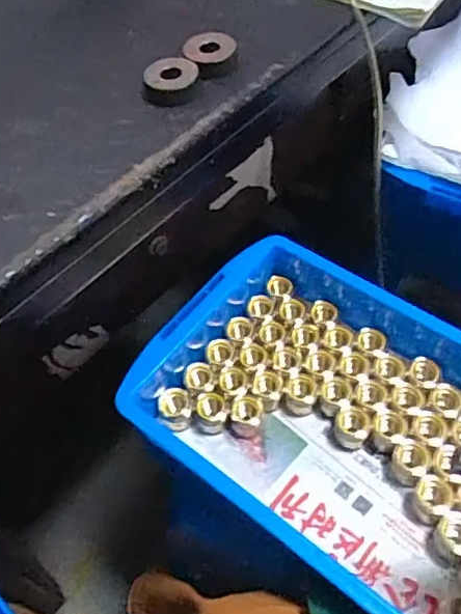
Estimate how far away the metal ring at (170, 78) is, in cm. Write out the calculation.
Endpoints: (142, 77), (199, 77)
Actual size: about 4.3 cm
Size in pixels = 199 - 142 = 57 px
Focal length: about 600 px
Depth = focal length * actual size / size in pixels = 600 * 4.3 / 57 = 45.3 cm
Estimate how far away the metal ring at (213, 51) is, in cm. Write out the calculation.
Endpoints: (181, 53), (237, 53)
Actual size: about 4.3 cm
Size in pixels = 237 - 181 = 56 px
Depth = focal length * actual size / size in pixels = 600 * 4.3 / 56 = 46.1 cm
